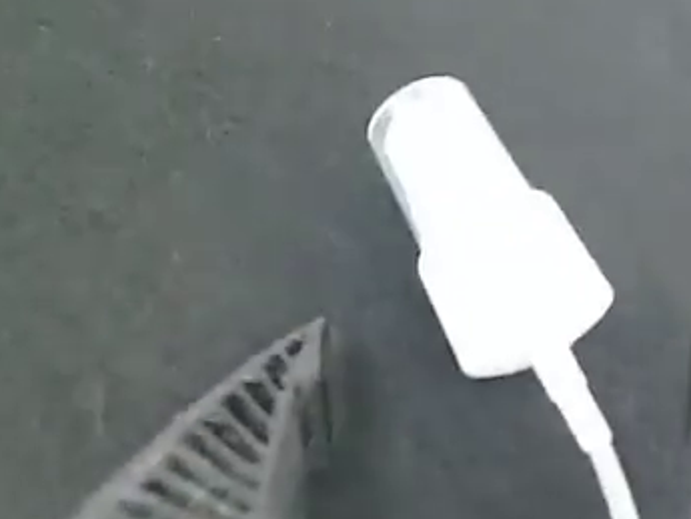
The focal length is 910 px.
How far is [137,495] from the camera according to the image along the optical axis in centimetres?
9.9

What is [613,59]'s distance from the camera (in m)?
0.186

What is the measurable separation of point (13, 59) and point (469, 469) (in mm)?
102

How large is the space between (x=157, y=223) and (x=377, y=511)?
5.8 centimetres

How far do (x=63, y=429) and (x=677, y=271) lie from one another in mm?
109

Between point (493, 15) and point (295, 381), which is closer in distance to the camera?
point (295, 381)

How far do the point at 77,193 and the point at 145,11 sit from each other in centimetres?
4.0

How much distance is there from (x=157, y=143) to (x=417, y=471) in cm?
7.0

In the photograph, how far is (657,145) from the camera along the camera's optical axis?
179 millimetres

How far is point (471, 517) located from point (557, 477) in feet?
0.053

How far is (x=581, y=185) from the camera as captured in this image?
0.560ft

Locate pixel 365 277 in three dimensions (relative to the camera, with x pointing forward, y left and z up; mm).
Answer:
(154, -3, -3)

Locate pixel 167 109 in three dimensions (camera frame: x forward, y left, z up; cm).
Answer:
(16.0, 3.1, 2.6)

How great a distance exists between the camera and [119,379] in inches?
5.46

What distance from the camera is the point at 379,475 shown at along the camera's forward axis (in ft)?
0.459

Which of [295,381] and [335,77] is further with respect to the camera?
[335,77]

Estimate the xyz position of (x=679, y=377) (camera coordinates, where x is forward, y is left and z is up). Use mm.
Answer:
(157, -59, -21)

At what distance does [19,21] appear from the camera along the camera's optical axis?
0.162 metres

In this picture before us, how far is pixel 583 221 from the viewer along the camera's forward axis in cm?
16.7

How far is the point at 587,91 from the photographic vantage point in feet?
0.594
